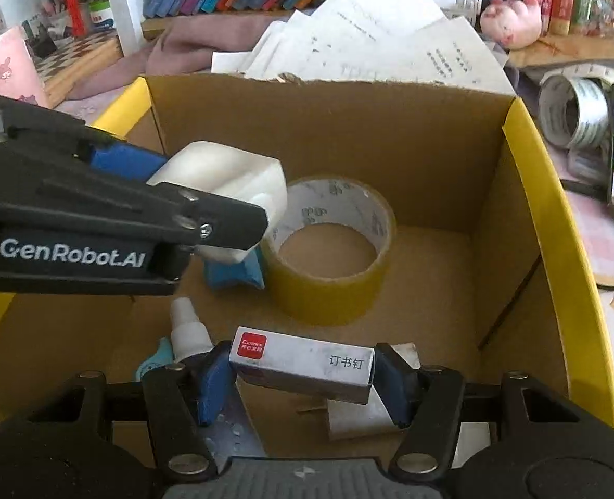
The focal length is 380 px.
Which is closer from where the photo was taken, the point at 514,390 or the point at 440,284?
the point at 514,390

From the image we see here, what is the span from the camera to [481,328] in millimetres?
215

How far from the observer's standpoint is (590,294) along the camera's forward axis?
0.11 m

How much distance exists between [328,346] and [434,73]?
1.361 feet

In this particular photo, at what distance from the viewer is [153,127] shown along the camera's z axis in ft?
0.80

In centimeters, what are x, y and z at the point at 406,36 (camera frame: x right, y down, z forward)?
(13.0, -27.8, 44.2)

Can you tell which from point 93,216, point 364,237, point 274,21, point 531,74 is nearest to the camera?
point 93,216

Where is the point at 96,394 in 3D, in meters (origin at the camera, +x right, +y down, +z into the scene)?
(-0.047, 0.032, 0.073)

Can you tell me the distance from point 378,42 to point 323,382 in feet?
1.48

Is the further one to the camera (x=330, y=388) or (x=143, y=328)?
(x=143, y=328)

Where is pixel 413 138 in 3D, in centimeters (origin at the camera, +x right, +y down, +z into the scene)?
(6.5, -6.8, 22.4)

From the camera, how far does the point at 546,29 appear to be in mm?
430

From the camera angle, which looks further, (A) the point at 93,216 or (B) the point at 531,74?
(B) the point at 531,74

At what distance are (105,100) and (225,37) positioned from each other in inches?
7.37

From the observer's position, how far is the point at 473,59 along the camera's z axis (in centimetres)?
41.8

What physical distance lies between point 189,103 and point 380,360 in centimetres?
20.0

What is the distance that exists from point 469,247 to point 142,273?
0.793ft

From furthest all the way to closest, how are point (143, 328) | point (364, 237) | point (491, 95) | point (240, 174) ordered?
point (364, 237) > point (143, 328) > point (491, 95) > point (240, 174)

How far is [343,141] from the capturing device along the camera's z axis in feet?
0.78

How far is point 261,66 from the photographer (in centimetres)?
42.5

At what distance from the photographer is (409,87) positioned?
0.20m

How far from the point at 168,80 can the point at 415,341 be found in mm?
225

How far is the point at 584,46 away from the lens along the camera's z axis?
1.239 feet
